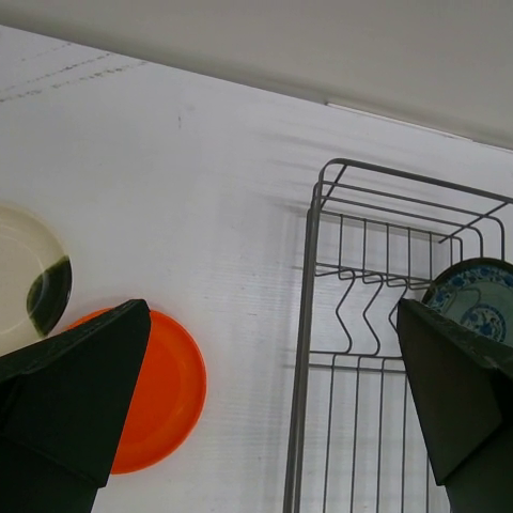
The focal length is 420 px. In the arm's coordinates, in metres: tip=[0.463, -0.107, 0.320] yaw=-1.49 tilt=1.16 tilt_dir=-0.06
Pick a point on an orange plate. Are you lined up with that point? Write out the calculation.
Orange plate: at (170, 392)
Going straight down, the gripper lands at: (192, 346)
Gap right in the picture ~ -0.019 m
Gap up in the picture ~ -0.044 m
Picture right, in the arm's axes = (cos(yaw), sin(yaw)) = (cos(-1.49), sin(-1.49)) = (0.081, -0.997)
Picture up, in the arm's axes = (-sin(yaw), cos(yaw)) = (0.997, 0.081)
Move = gap right * picture right + gap up * picture up = -0.019 * (0.081, -0.997) + (-0.044) * (0.997, 0.081) = (-0.045, 0.015) m
Goal = tip + move = (0.463, -0.107) + (-0.045, 0.015) = (0.418, -0.092) m
Distance to move = sqrt((-0.045)**2 + 0.015**2) = 0.047 m
Lined up (within 0.02 m)? 0.047 >= 0.02, so no
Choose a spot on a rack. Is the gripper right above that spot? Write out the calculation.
Rack: at (386, 229)
Going straight down, the gripper lands at: (192, 346)
Gap right in the picture ~ 0.231 m
Gap up in the picture ~ 0.148 m
Picture right, in the arm's axes = (cos(yaw), sin(yaw)) = (cos(-1.49), sin(-1.49)) = (0.081, -0.997)
Picture up, in the arm's axes = (-sin(yaw), cos(yaw)) = (0.997, 0.081)
Move = gap right * picture right + gap up * picture up = 0.231 * (0.081, -0.997) + 0.148 * (0.997, 0.081) = (0.166, -0.218) m
Goal = tip + move = (0.463, -0.107) + (0.166, -0.218) = (0.629, -0.325) m
Distance to move = sqrt(0.166**2 + (-0.218)**2) = 0.274 m
Lined up (within 0.02 m)? 0.274 >= 0.02, so no
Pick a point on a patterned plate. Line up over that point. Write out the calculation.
Patterned plate: at (486, 294)
Going straight down, the gripper lands at: (192, 346)
Gap right in the picture ~ 0.300 m
Gap up in the picture ~ 0.055 m
Picture right, in the arm's axes = (cos(yaw), sin(yaw)) = (cos(-1.49), sin(-1.49)) = (0.081, -0.997)
Picture up, in the arm's axes = (-sin(yaw), cos(yaw)) = (0.997, 0.081)
Move = gap right * picture right + gap up * picture up = 0.300 * (0.081, -0.997) + 0.055 * (0.997, 0.081) = (0.079, -0.295) m
Goal = tip + move = (0.463, -0.107) + (0.079, -0.295) = (0.542, -0.402) m
Distance to move = sqrt(0.079**2 + (-0.295)**2) = 0.305 m
Lined up before the move (within 0.02 m)? 0.305 >= 0.02, so no
